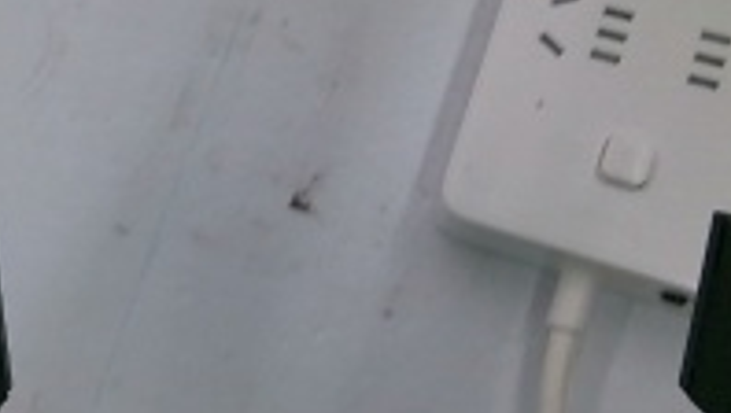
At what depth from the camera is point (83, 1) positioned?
0.881ft

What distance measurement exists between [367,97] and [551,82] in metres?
0.059

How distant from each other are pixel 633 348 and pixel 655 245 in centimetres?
3.8

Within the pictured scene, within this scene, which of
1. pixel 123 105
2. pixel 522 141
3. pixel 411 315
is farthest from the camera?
pixel 123 105

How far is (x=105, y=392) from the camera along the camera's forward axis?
0.238 m

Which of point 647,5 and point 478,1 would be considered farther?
point 478,1

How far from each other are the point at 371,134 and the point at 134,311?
0.302ft

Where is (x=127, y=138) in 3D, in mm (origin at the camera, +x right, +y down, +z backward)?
(-78, -22, -257)

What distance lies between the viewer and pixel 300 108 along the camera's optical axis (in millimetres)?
255

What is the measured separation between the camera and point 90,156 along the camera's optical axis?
25.6 cm

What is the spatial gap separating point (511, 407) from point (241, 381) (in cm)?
7.8

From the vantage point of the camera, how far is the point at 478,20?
10.17 inches

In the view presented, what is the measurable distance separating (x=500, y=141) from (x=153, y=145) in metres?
0.110

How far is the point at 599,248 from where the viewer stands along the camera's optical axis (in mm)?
211

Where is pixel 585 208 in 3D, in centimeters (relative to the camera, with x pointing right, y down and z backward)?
(5.5, 0.1, -21.4)

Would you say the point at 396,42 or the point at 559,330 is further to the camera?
the point at 396,42

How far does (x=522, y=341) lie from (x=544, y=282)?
1.8 cm

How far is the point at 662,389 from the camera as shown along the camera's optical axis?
0.756 ft

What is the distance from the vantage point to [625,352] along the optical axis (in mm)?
233

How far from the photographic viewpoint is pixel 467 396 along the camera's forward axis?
0.233 meters

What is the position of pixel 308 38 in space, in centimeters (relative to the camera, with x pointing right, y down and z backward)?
(-1.9, -5.4, -26.0)

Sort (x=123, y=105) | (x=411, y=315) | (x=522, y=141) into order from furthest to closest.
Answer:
(x=123, y=105) → (x=411, y=315) → (x=522, y=141)

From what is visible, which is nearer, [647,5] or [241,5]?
[647,5]
